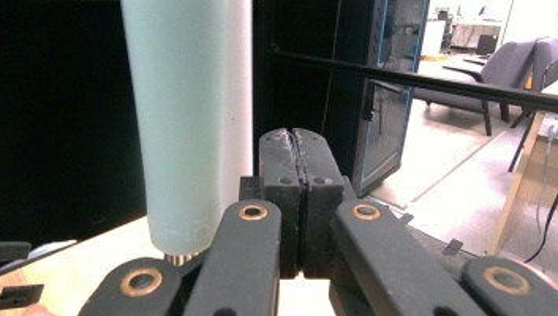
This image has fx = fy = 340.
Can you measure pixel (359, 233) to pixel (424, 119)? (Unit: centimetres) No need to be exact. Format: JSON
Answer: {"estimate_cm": 345}
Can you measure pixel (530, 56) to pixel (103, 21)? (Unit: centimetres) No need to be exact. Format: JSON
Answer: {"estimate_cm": 321}
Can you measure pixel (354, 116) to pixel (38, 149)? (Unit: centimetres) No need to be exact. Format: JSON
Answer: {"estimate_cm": 119}
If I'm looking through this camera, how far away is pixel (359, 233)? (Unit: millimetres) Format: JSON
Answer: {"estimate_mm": 68}
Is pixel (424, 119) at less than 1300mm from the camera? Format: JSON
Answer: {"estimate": false}
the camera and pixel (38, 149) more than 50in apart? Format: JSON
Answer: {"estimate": false}
